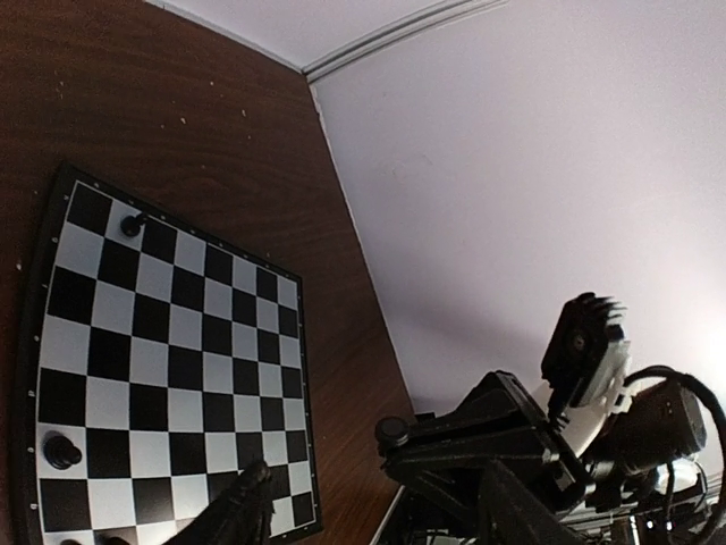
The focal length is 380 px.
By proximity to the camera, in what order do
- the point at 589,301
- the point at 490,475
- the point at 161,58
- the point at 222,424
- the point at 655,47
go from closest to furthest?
the point at 490,475, the point at 589,301, the point at 222,424, the point at 161,58, the point at 655,47

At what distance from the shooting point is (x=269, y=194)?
1.447 feet

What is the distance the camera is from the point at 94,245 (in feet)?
0.69

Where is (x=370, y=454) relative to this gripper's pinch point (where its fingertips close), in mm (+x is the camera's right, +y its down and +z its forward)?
(-5, 180, 392)

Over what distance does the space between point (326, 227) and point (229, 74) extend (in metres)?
0.26

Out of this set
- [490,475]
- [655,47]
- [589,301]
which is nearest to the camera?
[490,475]

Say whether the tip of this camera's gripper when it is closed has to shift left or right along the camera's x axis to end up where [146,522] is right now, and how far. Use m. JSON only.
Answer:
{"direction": "left", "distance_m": 0.147}

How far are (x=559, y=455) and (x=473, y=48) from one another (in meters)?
0.65

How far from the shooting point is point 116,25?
0.26m

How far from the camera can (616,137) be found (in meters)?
0.51

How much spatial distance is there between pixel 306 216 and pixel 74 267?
0.34 m

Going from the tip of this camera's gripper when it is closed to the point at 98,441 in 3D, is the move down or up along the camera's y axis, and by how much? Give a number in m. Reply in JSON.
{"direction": "down", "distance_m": 0.042}

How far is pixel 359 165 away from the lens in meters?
0.69

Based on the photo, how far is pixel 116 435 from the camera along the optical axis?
0.19 meters

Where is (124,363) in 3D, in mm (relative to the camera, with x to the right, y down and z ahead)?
(-163, 53, 210)

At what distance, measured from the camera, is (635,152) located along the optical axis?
1.652 feet

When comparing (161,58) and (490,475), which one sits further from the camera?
(161,58)

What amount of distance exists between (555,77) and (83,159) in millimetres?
660

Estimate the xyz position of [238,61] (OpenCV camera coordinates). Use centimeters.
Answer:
(-18.3, -30.0, 43.8)

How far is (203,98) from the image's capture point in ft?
1.19

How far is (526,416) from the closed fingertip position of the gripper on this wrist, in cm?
12.9

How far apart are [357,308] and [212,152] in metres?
0.31

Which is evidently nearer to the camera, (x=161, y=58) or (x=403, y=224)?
(x=161, y=58)

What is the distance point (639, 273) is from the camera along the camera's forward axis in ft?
1.75

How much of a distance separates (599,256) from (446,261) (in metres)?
0.27

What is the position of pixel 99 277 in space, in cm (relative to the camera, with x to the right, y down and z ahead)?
(-18.1, -0.4, 20.8)
